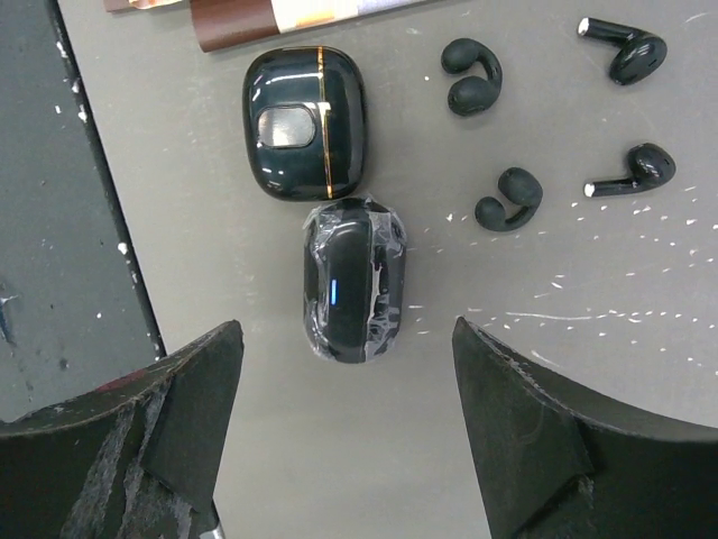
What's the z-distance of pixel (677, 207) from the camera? approx. 18.2 centimeters
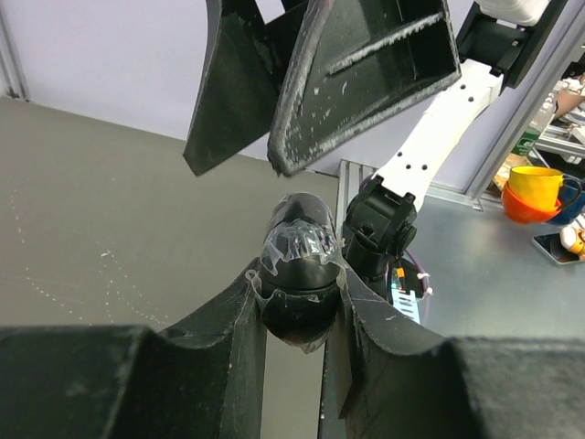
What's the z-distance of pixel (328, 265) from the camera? approx. 9.8 centimeters
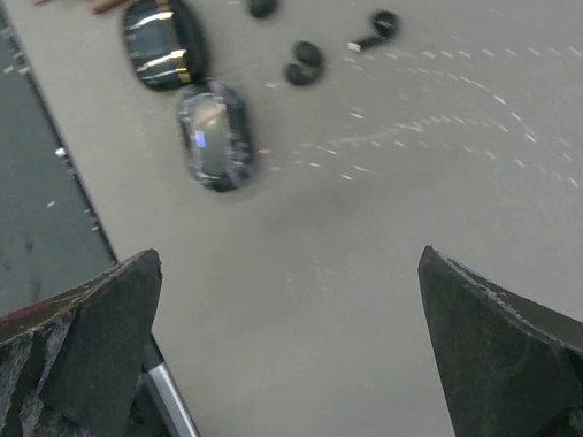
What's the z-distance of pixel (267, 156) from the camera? approx. 28.6 centimeters
